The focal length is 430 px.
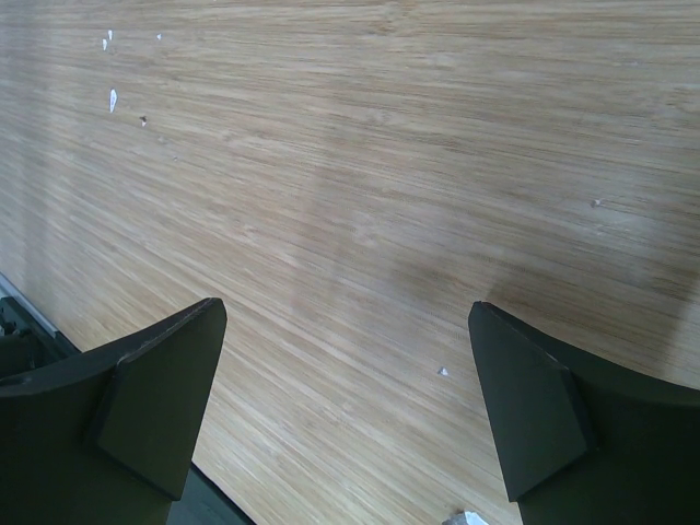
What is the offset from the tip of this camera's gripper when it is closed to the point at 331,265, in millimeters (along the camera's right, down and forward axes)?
(-6, -16, 49)

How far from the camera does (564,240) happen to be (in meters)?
0.139

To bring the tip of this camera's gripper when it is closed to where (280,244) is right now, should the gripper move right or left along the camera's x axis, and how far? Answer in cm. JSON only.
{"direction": "left", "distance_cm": 3.3}

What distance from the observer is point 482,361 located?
13.8 centimetres

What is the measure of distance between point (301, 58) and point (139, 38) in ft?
0.499

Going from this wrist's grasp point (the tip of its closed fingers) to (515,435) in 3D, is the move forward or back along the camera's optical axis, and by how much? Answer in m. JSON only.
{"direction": "back", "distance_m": 0.040}

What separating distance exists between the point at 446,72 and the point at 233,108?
12.3cm

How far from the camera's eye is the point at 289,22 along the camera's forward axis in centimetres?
20.1

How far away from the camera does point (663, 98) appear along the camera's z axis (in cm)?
12.0

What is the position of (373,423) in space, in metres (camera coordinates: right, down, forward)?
(0.010, 0.073, 0.192)

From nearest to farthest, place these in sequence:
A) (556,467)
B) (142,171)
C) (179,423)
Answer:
(556,467)
(179,423)
(142,171)

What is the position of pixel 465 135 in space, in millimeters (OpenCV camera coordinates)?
(41, -46, 156)

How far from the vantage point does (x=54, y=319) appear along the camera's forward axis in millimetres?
415

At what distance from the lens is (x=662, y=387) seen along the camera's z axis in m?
0.077

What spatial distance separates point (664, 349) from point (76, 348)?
17.28 inches

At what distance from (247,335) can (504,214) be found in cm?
15.4

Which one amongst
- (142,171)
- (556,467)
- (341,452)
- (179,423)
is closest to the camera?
(556,467)

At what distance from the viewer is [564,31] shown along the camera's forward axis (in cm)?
13.3

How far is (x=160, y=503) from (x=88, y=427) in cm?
4.1

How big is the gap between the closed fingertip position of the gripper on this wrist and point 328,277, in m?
0.053

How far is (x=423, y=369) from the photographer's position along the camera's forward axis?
175 millimetres

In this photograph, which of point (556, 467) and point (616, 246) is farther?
point (616, 246)

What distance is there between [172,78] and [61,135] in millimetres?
176

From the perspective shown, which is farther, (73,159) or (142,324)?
(73,159)

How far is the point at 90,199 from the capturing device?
1.131 ft

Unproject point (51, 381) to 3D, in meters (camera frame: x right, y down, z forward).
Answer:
(-0.054, 0.021, 0.076)

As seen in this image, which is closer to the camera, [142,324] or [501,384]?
[501,384]
